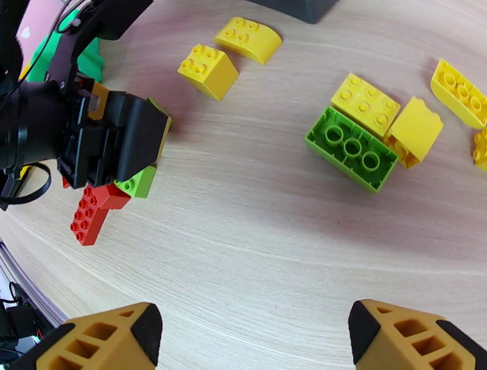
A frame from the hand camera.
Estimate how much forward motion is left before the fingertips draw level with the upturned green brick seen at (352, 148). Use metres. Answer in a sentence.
The along-axis distance from the fingertips to the upturned green brick seen at (352, 148) works out to 0.110 m.
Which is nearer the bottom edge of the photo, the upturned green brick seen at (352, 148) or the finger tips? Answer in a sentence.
The finger tips are nearer the bottom of the photo than the upturned green brick seen at (352, 148).
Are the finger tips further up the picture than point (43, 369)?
Yes.
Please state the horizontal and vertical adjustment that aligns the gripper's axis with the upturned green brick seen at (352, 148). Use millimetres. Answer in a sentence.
The gripper should go 70 mm to the right and 33 mm up.
